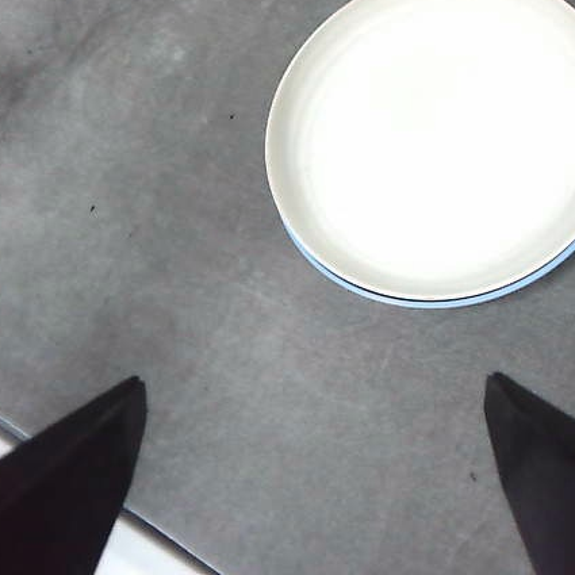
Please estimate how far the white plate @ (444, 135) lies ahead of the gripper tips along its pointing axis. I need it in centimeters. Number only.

27

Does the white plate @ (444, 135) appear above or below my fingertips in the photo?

above

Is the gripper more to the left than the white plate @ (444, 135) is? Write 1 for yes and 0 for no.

1

